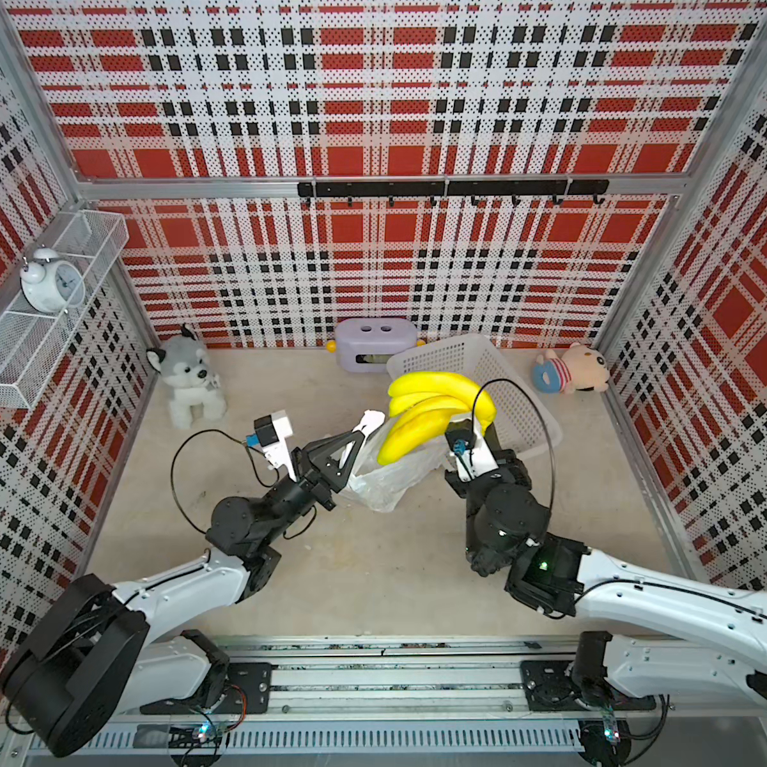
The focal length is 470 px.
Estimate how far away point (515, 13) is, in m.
0.722
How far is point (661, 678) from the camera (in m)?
0.565
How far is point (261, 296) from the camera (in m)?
1.157
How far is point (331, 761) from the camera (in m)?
0.692
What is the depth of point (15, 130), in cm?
77.6
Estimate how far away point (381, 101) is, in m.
0.810
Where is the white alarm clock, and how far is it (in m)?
(52, 284), 0.707 m
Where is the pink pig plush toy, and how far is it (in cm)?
(581, 368), 110.5 cm
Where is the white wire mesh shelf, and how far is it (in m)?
(14, 360), 0.707 m
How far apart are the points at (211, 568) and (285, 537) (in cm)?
13.7
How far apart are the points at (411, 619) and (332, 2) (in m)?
1.008
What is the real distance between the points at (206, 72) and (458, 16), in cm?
41.3
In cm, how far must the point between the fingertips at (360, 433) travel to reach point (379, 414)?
3.9
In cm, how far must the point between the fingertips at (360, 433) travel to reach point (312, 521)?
15.1
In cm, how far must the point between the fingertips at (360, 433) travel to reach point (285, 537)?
19.7
